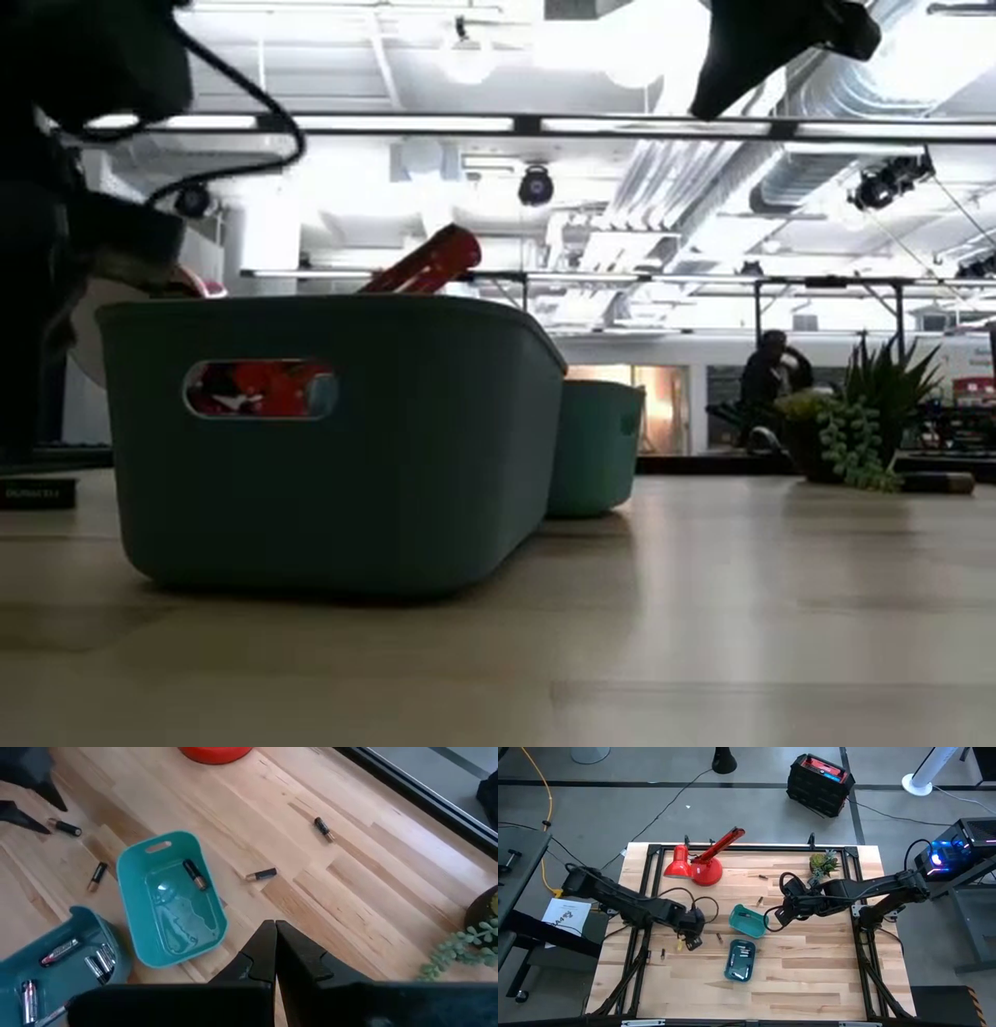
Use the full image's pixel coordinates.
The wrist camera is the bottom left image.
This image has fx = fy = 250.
Question: Tell me: the teal tray seen at (169, 899) or point (192, 775), which is nearer the camera?
Answer: The teal tray seen at (169, 899)

Question: Is point (86, 854) nearer the camera than point (13, 971) is? Answer yes or no.
Answer: No

Question: does point (122, 815) sit closer to the lens than point (333, 974) does
Answer yes or no.
Answer: No

Question: Could you estimate how far point (307, 911) is from the camera?
Answer: About 34.6 centimetres

Question: Estimate the distance that separates point (333, 974) and the teal tray seen at (169, 899).
Answer: About 31.9 centimetres

Question: Find the depth of point (371, 904).
Answer: About 34.9 centimetres

Question: how far apart point (307, 911) and point (122, 815)
Answer: About 32.0 centimetres

